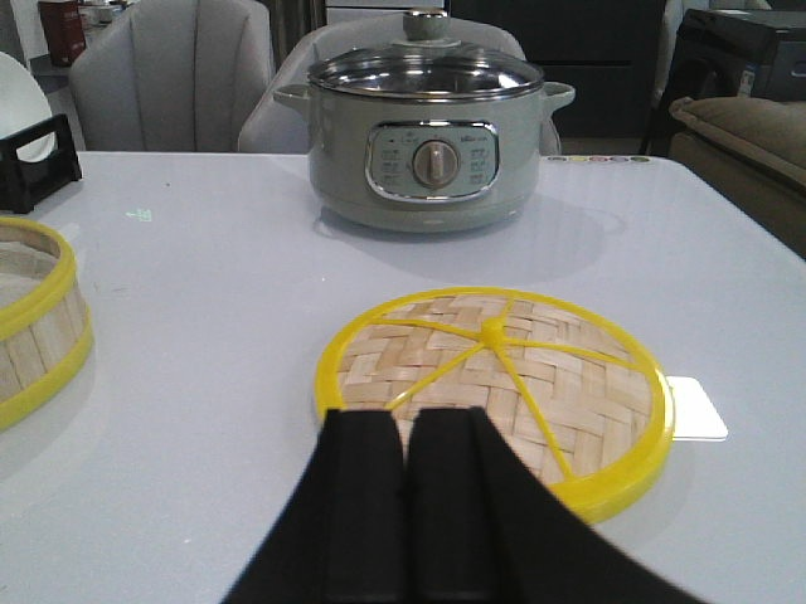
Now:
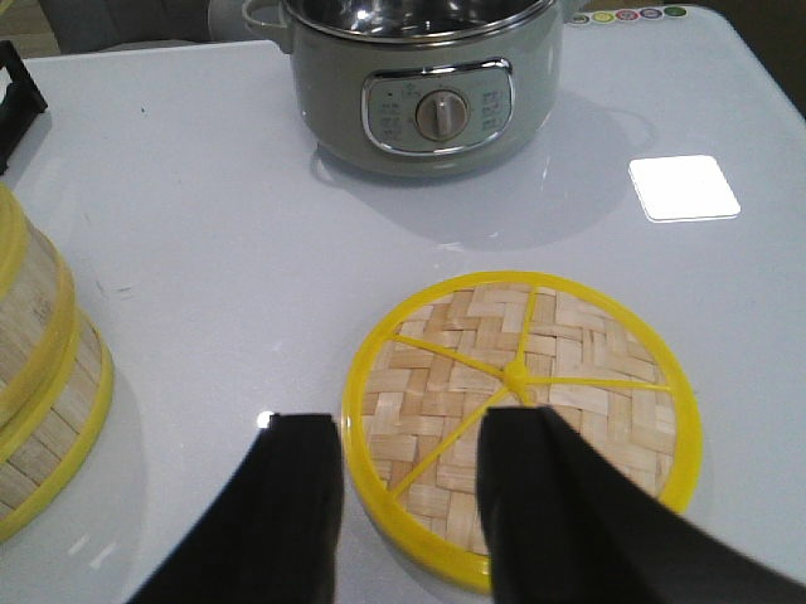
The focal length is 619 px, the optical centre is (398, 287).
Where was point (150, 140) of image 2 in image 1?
[170, 202]
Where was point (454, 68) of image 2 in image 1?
[447, 123]
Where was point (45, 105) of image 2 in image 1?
[80, 175]
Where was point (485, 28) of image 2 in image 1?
[474, 93]
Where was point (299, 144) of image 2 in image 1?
[304, 212]
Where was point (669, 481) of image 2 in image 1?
[643, 434]
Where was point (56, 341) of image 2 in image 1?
[51, 272]
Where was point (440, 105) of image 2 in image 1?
[434, 153]
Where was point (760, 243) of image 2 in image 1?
[726, 295]
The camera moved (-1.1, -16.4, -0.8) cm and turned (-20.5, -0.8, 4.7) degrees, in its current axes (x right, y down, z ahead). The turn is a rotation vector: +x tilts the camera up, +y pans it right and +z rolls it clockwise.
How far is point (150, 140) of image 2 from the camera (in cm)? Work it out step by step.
Match in image 1: (170, 202)
Lens distortion: small
Corrected for the turn = (170, 202) rotated by (20.5, 0.8, -4.7) degrees = (137, -23)
Shift in y = -23 - 140 = -163 px
Pixels from centre = -23 - 287 = -310 px
Depth = (focal length × move down - pixels from centre × move ahead) / shift = (619 × (-16.4) - (-310) × (-0.8)) / (-163) = (-10151.6 - 248) / (-163) = -10399.6 / (-163) = 63.8 cm
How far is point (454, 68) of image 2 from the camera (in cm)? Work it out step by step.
Match in image 1: (447, 123)
Lens distortion: small
Corrected for the turn = (447, 123) rotated by (20.5, 0.8, -4.7) degrees = (439, -157)
Shift in y = -157 - 68 = -225 px
Pixels from centre = -157 - 287 = -444 px
Depth = (focal length × move down - pixels from centre × move ahead) / shift = (619 × (-16.4) - (-444) × (-0.8)) / (-225) = (-10151.6 - 355.2) / (-225) = -10506.8 / (-225) = 46.7 cm
